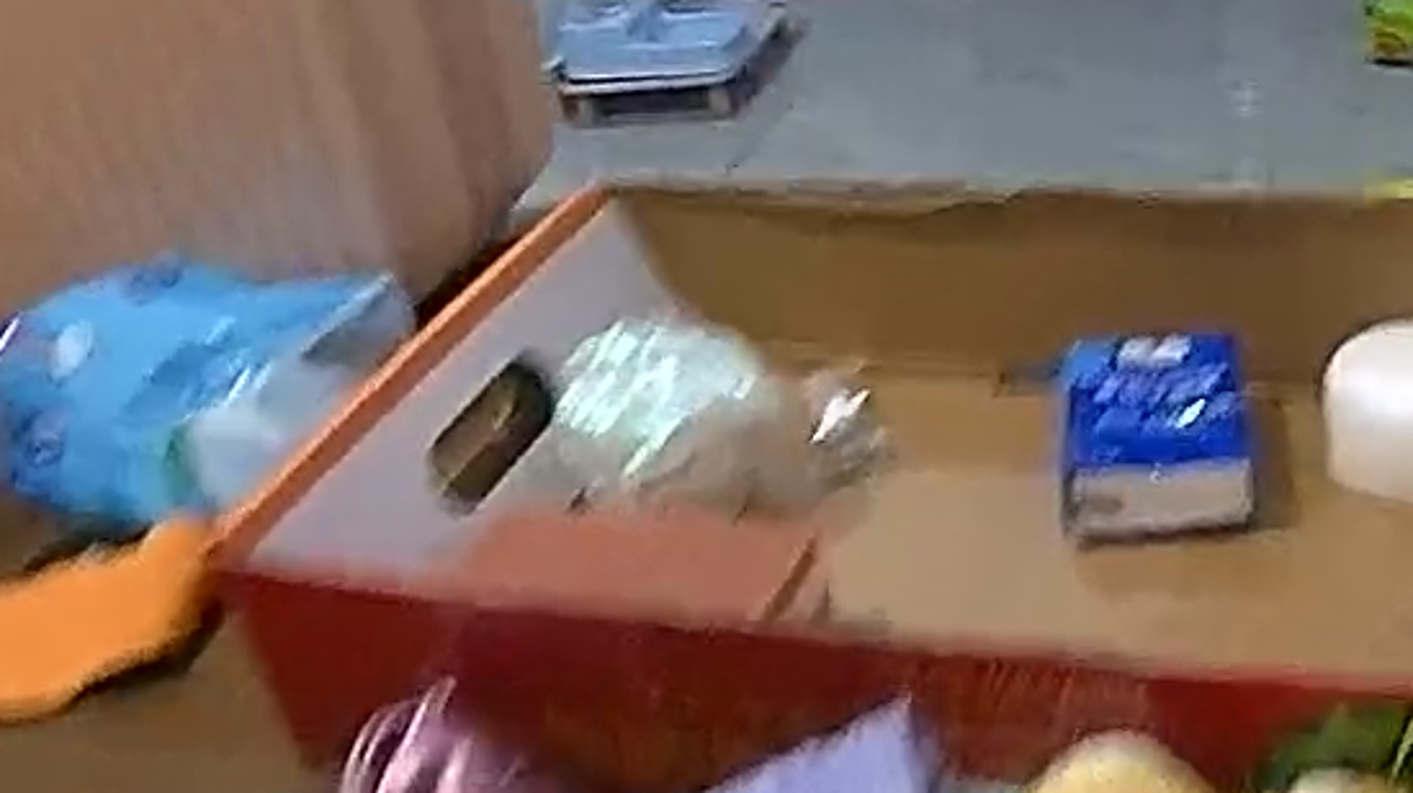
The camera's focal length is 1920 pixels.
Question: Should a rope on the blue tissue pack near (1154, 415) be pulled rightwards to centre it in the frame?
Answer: no

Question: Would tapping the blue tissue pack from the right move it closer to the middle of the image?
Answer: yes

